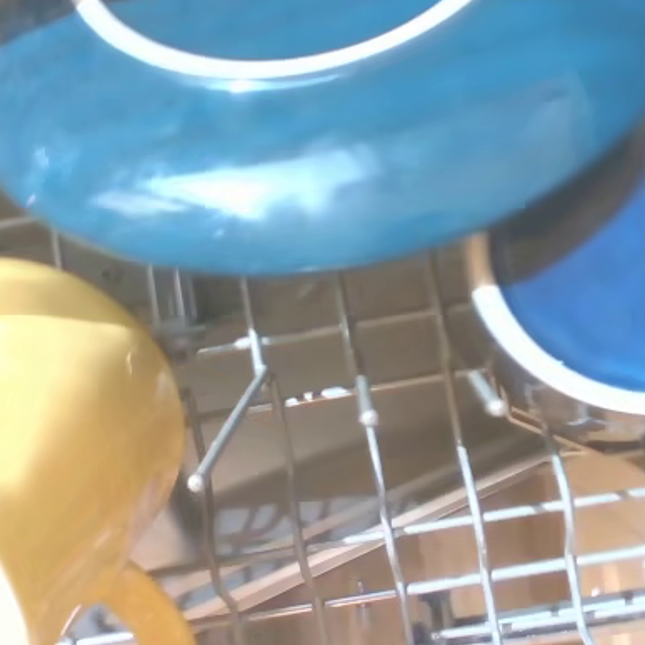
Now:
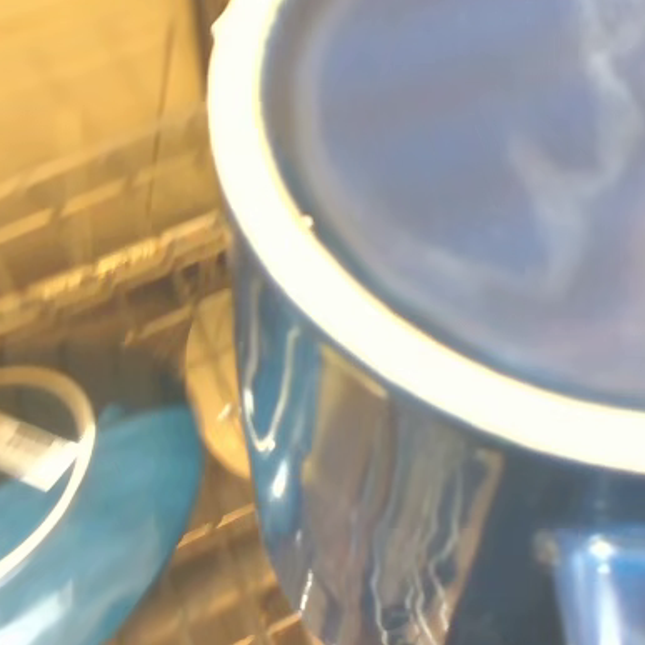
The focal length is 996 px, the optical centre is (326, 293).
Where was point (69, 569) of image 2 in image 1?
[499, 63]
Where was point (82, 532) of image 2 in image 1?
[522, 13]
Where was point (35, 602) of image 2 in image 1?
[440, 101]
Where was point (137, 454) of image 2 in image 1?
out of view
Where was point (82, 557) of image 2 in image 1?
[522, 51]
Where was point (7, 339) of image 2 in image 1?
out of view
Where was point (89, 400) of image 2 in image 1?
out of view
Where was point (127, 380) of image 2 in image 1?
out of view
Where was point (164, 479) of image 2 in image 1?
out of view
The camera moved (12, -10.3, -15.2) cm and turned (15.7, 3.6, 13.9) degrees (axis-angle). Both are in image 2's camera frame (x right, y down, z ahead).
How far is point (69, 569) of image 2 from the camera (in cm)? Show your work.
Same point in image 1: (499, 63)
Lens distortion: small
With the camera's turn undone = (499, 63) rotated by (-15.7, -3.6, -13.9) degrees = (406, 312)
Shift in x = 406 - 69 = 337 px
Pixels from centre = 406 - 326 = 80 px
Depth = (focal length · move right - pixels from centre · move ahead) / shift = (996 · 12 - 80 · (-15.2)) / 337 = (11952 - (-1216)) / 337 = 13168 / 337 = 39.1 cm
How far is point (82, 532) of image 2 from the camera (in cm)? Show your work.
Same point in image 1: (522, 13)
Lens distortion: small
With the camera's turn undone = (522, 13) rotated by (-15.7, -3.6, -13.9) degrees = (414, 263)
Shift in x = 414 - 82 = 332 px
Pixels from centre = 414 - 326 = 88 px
Depth = (focal length · move right - pixels from centre · move ahead) / shift = (996 · 12 - 88 · (-15.2)) / 332 = (11952 - (-1337.6)) / 332 = 13289.6 / 332 = 40.0 cm
